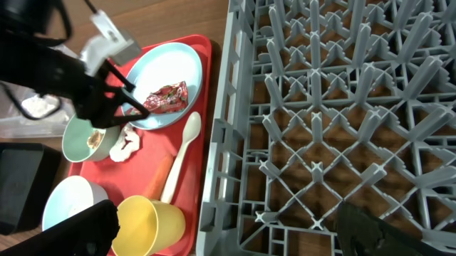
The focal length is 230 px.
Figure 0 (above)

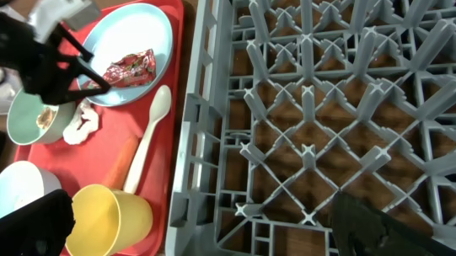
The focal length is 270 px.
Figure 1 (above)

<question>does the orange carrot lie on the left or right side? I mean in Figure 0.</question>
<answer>left</answer>
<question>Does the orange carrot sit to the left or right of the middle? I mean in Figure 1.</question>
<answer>left</answer>
